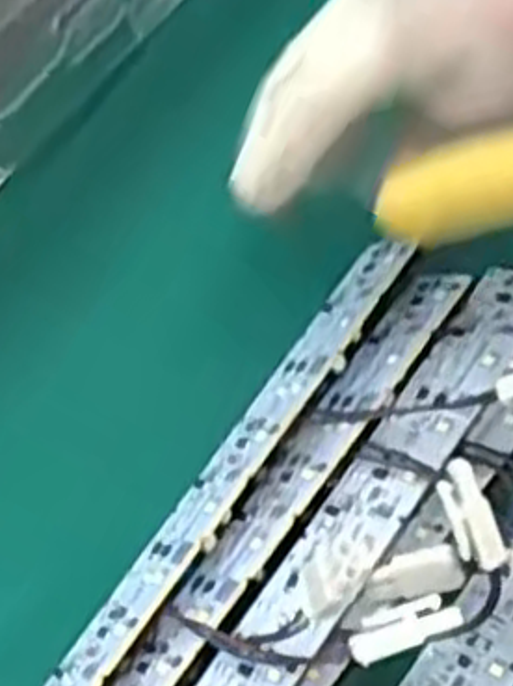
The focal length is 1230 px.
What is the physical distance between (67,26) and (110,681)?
0.644 feet

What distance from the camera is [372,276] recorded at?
0.35 m

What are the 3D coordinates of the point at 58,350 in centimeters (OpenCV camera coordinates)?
(-6.1, 0.3, 37.7)

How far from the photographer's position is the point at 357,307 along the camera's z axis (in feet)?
1.14

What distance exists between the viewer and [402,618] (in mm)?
282

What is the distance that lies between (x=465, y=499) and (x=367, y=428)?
4.9 centimetres

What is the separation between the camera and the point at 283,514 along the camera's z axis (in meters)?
0.32

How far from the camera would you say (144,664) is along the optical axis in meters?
0.31

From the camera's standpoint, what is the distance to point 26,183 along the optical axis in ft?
1.23

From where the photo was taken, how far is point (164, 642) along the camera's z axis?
1.017 ft

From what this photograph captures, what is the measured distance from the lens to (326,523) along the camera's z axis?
323 millimetres

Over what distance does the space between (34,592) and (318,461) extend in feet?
0.33

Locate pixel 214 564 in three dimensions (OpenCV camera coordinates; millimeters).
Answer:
(-11, 59, 323)

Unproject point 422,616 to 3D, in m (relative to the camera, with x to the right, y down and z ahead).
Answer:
(0.039, 0.063, 0.282)

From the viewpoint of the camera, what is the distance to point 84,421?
0.38 meters
